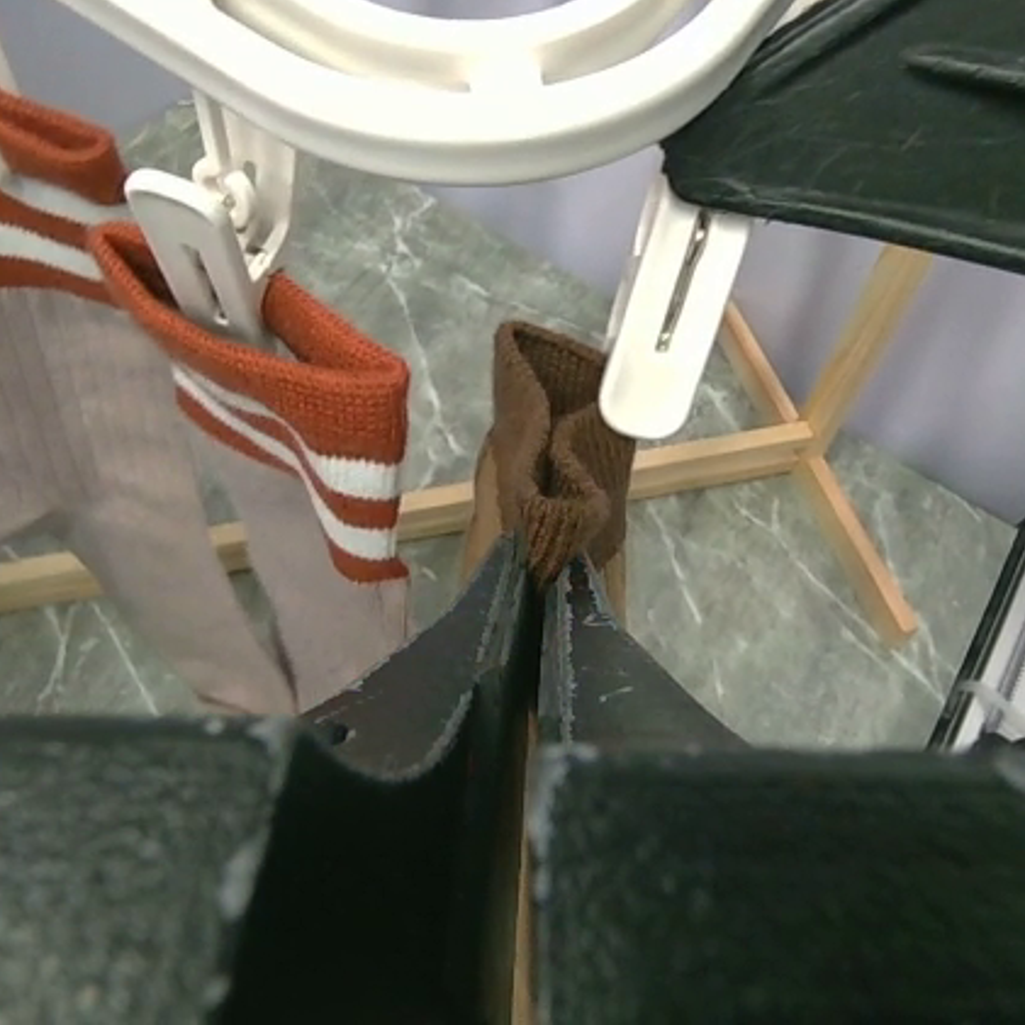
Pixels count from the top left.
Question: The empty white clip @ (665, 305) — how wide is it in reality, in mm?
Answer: The physical width of the empty white clip @ (665, 305) comes out to 15mm.

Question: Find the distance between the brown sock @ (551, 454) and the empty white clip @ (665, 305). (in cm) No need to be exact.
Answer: Between the brown sock @ (551, 454) and the empty white clip @ (665, 305), the distance is 3cm.

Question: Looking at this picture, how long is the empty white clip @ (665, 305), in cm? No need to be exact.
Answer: At its longest, the empty white clip @ (665, 305) measures roughly 4cm.

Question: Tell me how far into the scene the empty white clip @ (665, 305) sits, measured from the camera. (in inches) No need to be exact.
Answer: The depth of the empty white clip @ (665, 305) is 6in.

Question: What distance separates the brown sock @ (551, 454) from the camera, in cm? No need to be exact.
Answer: The brown sock @ (551, 454) appears at a camera distance of 15cm.

